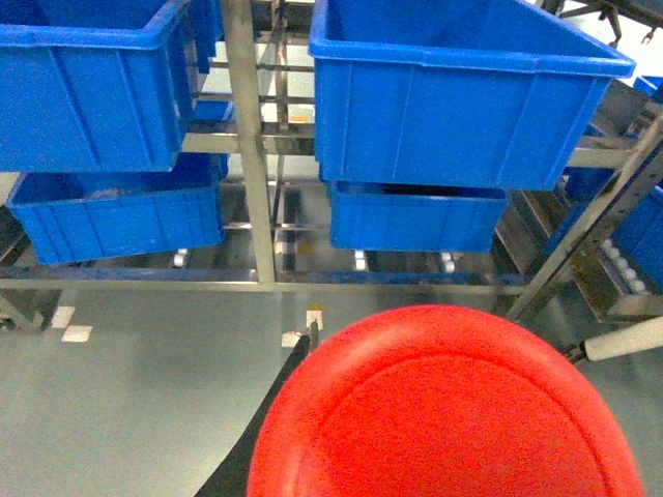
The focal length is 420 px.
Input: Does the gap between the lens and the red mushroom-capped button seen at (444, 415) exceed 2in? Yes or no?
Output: yes
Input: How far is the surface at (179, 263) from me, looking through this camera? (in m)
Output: 1.022
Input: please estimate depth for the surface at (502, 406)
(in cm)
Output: 8.9
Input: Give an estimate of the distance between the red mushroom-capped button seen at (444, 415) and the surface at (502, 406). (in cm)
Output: 1.3
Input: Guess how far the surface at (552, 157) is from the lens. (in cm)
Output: 53.1
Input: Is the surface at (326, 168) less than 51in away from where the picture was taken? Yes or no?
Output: yes
